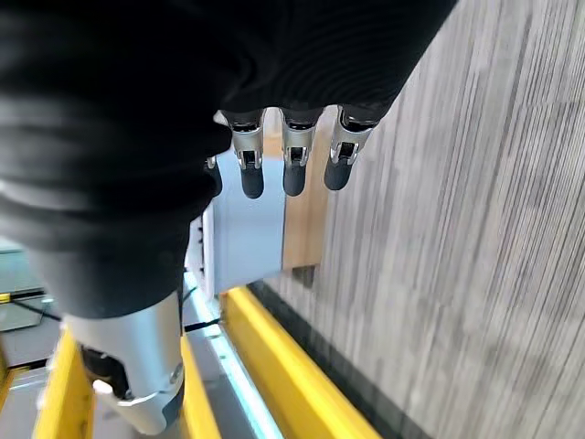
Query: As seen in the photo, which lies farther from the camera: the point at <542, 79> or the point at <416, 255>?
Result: point at <416, 255>
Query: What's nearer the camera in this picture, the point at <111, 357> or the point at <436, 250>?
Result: point at <111, 357>
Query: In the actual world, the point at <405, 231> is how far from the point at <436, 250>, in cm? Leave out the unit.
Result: 7.8
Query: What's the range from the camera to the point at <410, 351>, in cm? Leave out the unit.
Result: 67.4
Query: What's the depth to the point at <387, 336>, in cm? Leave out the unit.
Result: 73.2
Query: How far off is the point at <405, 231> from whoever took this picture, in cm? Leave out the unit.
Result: 64.6
